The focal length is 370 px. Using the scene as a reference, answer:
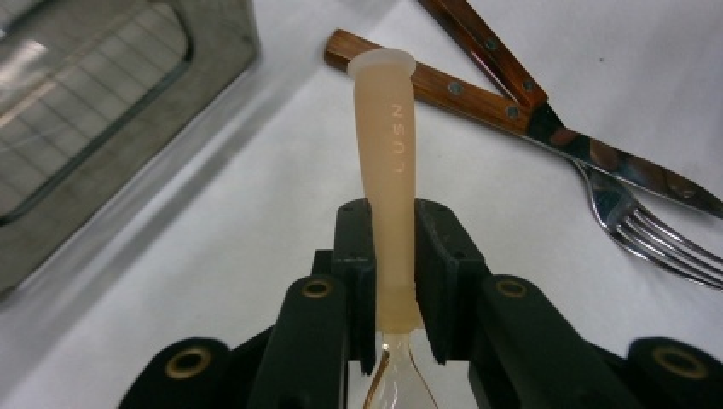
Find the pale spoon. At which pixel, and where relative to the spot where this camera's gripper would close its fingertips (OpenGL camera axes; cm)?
(386, 162), offset (-0.4, 1.7, 2.6)

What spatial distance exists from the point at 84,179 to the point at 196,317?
0.204 feet

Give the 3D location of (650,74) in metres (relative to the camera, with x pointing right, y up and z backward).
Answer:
(0.154, 0.070, -0.196)

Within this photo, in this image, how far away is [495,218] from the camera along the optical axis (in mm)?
164

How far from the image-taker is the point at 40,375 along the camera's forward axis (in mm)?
128

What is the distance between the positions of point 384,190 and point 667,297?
6.22 inches

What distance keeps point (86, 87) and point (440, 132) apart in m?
0.133

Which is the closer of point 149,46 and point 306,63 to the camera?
point 149,46

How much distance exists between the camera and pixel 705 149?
0.614 feet

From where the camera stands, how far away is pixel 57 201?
0.397ft

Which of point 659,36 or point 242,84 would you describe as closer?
point 242,84

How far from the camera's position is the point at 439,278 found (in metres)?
0.074

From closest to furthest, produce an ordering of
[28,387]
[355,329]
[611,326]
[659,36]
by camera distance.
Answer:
[355,329] < [28,387] < [611,326] < [659,36]

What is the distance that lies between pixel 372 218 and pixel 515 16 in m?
0.169

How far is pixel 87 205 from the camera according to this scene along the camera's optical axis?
0.443ft

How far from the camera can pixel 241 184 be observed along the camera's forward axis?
0.154 meters

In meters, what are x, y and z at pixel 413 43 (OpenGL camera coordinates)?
(0.026, 0.080, -0.183)

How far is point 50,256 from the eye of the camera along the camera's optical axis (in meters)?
0.136
